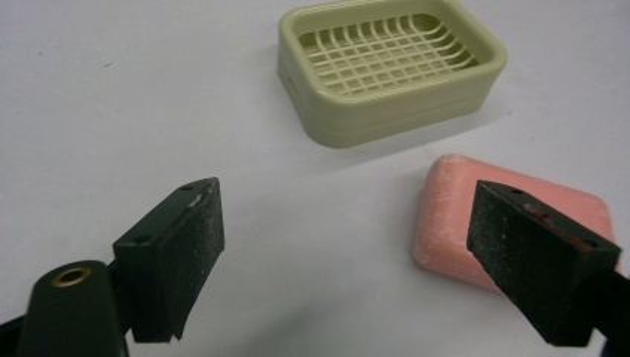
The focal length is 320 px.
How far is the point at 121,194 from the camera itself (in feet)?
0.517

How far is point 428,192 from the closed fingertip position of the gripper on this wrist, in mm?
55

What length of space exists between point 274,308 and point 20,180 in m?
0.140

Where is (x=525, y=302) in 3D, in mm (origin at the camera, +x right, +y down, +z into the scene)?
(49, 29, 74)

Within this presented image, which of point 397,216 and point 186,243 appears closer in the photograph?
point 186,243

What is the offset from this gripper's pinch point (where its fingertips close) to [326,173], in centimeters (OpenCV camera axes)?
(-0.4, -1.0, 5.9)

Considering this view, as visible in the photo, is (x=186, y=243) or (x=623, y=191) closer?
(x=186, y=243)

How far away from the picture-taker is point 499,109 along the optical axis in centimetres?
20.7

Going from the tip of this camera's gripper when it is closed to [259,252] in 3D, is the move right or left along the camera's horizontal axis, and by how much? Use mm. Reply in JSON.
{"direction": "left", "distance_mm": 35}

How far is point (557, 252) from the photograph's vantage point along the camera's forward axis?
0.218ft

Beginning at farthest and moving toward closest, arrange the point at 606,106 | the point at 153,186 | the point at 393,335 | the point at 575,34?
1. the point at 575,34
2. the point at 606,106
3. the point at 153,186
4. the point at 393,335

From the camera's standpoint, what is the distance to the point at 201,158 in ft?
0.564

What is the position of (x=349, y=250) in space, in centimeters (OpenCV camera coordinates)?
(1.6, 3.4, 15.1)

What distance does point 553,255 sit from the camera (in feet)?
0.221

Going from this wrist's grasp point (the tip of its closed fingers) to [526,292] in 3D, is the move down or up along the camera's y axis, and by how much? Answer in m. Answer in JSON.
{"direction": "down", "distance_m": 0.019}

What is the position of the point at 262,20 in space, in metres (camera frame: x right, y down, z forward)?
(-0.039, -0.117, 0.236)

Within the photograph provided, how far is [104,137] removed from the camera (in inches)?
6.83

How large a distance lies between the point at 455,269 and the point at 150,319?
11.6cm

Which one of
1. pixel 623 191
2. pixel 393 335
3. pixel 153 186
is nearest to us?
pixel 393 335

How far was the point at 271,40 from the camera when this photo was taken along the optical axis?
0.225 metres

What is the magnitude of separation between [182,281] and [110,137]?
0.138m

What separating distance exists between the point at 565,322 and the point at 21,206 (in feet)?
0.683

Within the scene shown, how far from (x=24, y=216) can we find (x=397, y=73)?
209mm

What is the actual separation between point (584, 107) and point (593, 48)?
0.075 metres

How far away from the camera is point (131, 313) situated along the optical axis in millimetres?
65

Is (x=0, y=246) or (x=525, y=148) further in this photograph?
(x=525, y=148)

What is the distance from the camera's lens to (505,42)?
0.246 m
